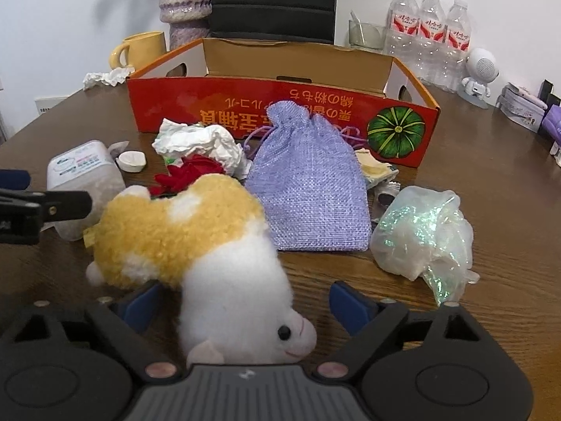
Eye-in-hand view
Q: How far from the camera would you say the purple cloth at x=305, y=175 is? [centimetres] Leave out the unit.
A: 20.4
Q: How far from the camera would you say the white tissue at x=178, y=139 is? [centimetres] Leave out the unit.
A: 20.8
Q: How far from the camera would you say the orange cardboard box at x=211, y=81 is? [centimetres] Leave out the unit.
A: 26.4
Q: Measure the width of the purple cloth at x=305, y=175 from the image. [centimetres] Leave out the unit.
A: 8.8
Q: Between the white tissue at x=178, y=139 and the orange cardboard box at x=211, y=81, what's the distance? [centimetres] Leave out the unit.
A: 9.5
